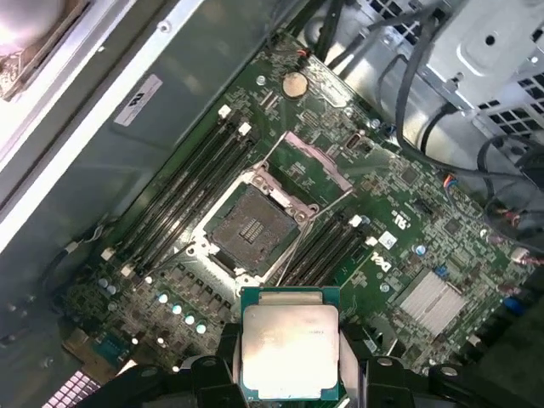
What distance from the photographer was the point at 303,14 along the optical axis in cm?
28.7

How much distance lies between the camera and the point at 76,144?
0.433 ft

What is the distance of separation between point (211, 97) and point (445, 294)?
25.5 centimetres

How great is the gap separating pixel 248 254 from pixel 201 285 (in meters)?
0.049

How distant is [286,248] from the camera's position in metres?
0.288

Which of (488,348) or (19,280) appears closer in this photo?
(19,280)

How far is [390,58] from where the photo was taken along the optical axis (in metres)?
0.292

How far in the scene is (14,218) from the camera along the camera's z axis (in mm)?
134

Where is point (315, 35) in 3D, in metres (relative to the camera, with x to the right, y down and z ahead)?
(0.039, -0.150, 0.289)

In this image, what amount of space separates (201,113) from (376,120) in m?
0.144

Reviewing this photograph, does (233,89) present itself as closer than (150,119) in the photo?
No

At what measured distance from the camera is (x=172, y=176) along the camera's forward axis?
0.279 meters

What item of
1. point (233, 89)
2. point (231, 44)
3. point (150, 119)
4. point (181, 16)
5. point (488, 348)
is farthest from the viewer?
point (488, 348)

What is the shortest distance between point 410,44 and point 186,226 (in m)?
0.245

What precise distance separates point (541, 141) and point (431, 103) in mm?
89

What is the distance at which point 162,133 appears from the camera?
23.3cm

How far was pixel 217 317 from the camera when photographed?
293mm

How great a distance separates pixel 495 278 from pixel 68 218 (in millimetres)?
341

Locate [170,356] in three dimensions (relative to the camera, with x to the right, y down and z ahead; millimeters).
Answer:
(-88, 130, 295)

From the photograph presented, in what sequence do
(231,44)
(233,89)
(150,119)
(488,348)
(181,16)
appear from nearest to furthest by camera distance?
(181,16) → (150,119) → (231,44) → (233,89) → (488,348)

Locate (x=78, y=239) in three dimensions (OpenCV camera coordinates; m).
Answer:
(-0.141, 0.022, 0.245)

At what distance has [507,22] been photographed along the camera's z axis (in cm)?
19.7

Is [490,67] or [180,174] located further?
[180,174]
